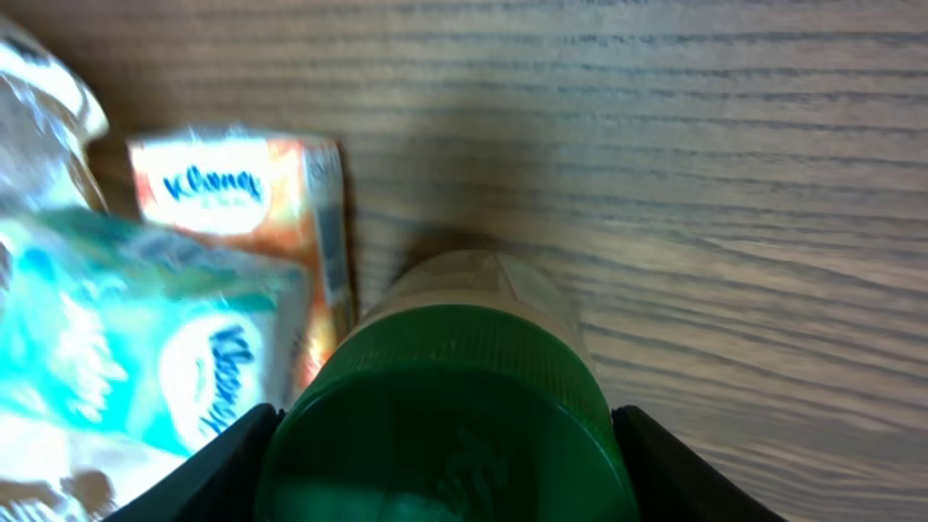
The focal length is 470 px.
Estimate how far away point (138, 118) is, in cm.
15.3
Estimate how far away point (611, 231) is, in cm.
14.8
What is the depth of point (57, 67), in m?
0.127
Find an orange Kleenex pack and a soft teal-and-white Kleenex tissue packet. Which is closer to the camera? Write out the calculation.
Orange Kleenex pack: at (237, 183), depth: about 12.9 cm
Soft teal-and-white Kleenex tissue packet: at (152, 321), depth: about 10.3 cm
Comparison: 10.3 < 12.9
Closer to the camera: soft teal-and-white Kleenex tissue packet
